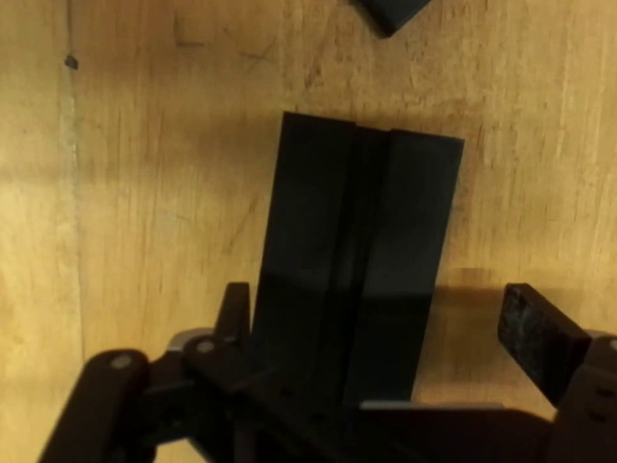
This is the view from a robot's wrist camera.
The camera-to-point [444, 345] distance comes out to 19 cm.
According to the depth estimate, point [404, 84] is 17 cm from the camera.
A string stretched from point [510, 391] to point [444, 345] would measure 3 cm.
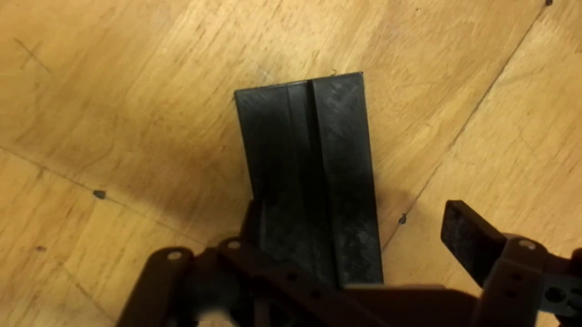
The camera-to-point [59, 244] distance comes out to 18 cm.
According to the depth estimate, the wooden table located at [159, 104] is 17 cm from the camera.
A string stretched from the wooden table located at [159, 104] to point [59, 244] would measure 9 cm.
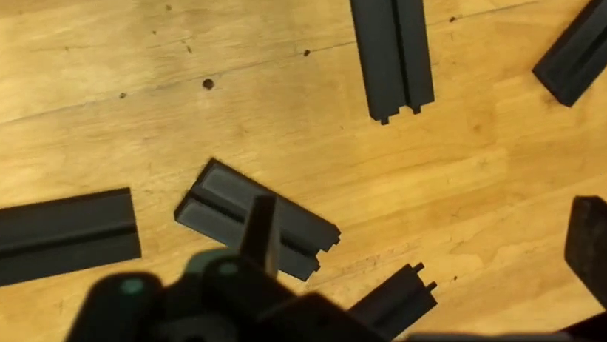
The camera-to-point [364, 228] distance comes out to 56 cm.
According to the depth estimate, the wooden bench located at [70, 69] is 42 cm from the camera.
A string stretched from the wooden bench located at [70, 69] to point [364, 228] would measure 31 cm.
